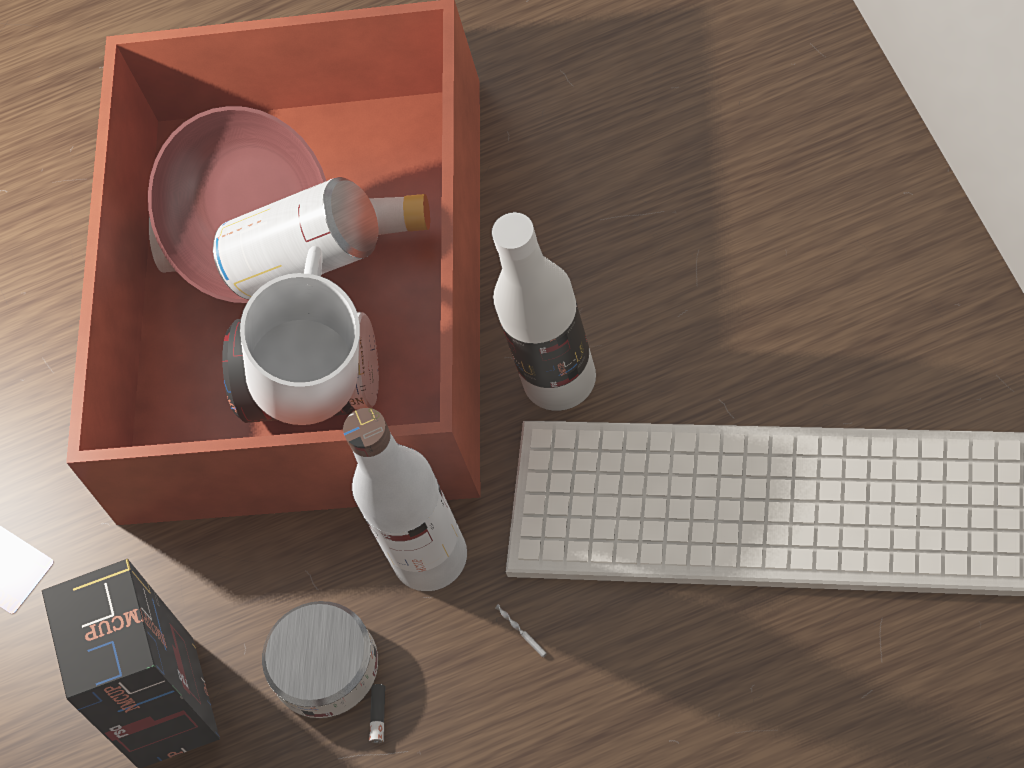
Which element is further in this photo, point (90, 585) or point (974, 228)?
point (974, 228)

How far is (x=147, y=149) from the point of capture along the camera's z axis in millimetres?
1927

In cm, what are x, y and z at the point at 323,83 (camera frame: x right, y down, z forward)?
(-16.4, -26.1, 191.6)

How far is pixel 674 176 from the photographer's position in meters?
1.854

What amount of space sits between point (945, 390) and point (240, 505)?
56.4 cm

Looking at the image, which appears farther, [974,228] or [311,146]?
[311,146]

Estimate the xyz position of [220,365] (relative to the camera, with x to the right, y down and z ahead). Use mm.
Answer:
(-243, -15, 1839)

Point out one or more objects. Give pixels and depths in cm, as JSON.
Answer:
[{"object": "can", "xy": [320, 659], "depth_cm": 166.8}]

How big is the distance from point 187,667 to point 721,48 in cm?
70.3

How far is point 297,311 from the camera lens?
67.32 inches

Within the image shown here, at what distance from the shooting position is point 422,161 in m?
1.899

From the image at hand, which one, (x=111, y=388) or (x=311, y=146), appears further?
(x=311, y=146)

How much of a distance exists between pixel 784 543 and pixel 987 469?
0.537ft

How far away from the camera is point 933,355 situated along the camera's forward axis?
1738 millimetres

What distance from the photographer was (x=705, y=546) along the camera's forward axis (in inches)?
66.06

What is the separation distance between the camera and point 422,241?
6.109 ft

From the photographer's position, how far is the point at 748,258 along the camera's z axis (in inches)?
71.10

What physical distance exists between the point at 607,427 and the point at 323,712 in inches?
12.38
